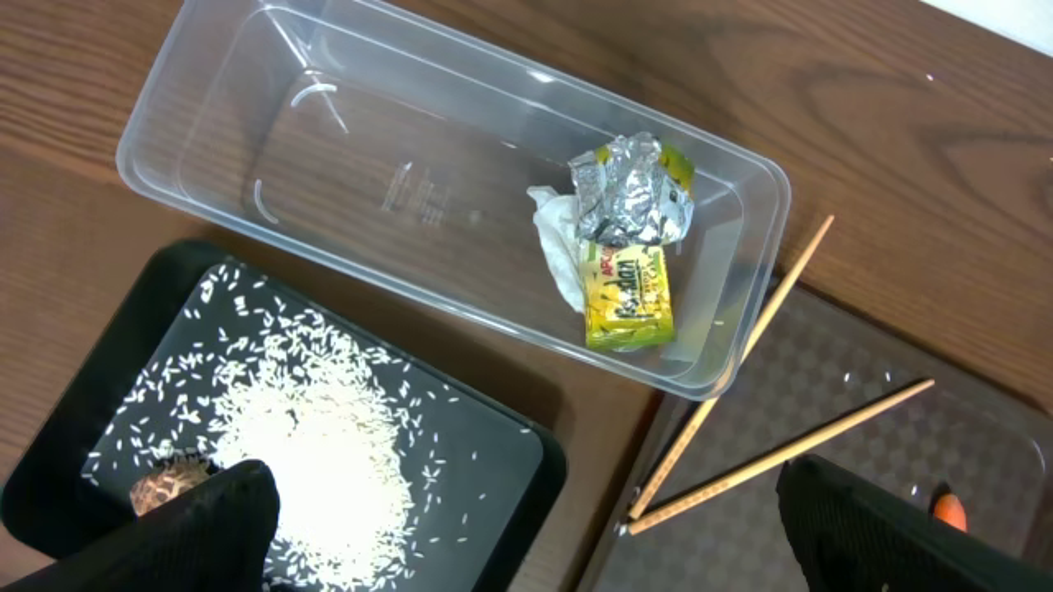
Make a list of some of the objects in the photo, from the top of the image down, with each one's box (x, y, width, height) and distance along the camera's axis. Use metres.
clear plastic bin: [117, 0, 673, 400]; 0.357 m
crumpled silver foil wrapper: [569, 132, 124, 115]; 0.269 m
white crumpled tissue: [526, 186, 58, 128]; 0.338 m
wooden chopstick: [629, 215, 205, 305]; 0.347 m
black tray: [0, 242, 566, 348]; 0.309 m
yellow snack packet: [579, 243, 96, 106]; 0.332 m
dark gray tray: [579, 289, 474, 303]; 0.368 m
wooden chopstick: [627, 378, 308, 156]; 0.362 m
brown round object: [130, 459, 79, 57]; 0.307 m

